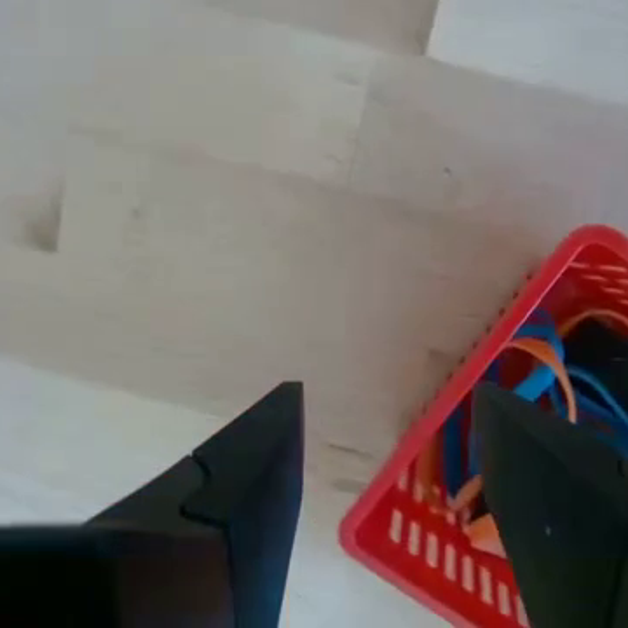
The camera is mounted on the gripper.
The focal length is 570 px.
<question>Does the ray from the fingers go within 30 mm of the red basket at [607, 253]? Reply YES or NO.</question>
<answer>NO</answer>
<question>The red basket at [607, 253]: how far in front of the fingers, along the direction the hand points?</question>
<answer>4.1 cm more.</answer>
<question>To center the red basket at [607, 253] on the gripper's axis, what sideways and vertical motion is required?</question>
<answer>Move the gripper 5.5 cm to the right and 2.0 cm up.</answer>
